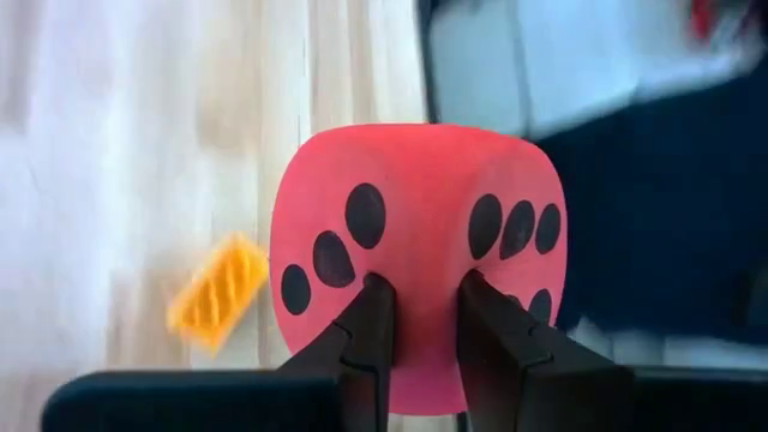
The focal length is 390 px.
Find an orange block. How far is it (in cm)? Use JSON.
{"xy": [207, 310], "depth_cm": 23.1}
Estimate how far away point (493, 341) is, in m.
0.069
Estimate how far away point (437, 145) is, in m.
0.097
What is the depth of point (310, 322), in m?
0.122
